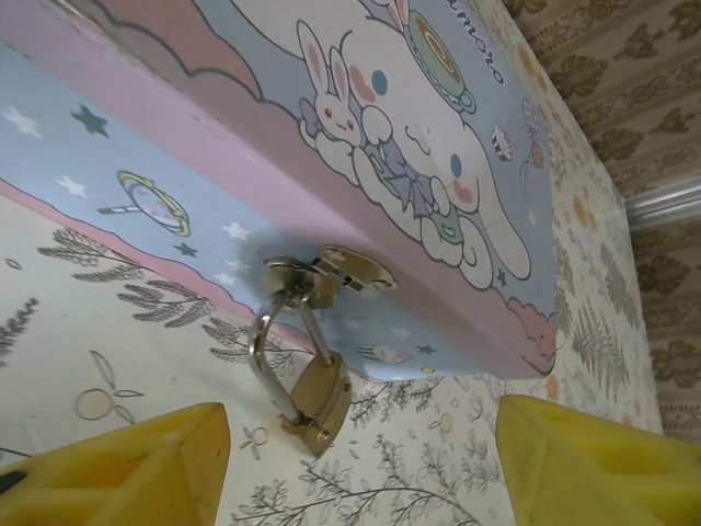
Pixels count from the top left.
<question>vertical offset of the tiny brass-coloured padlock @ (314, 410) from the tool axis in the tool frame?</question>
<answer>1.1 in down</answer>
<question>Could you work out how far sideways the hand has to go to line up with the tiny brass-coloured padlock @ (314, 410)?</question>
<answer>0.6 in to the left</answer>
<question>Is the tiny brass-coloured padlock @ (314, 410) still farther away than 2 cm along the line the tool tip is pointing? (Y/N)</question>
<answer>Y</answer>
